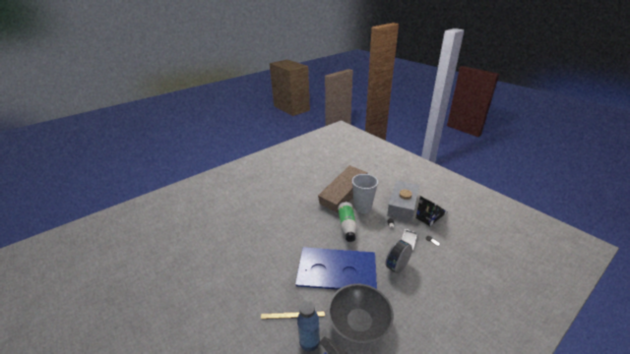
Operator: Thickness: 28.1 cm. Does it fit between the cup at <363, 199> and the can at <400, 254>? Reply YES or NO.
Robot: NO
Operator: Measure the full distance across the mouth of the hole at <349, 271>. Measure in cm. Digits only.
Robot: 3.7
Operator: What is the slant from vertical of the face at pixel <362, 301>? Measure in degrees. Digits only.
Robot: 56
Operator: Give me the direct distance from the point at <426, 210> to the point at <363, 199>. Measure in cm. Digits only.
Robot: 19.3
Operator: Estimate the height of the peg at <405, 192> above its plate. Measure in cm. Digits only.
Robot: 1.3
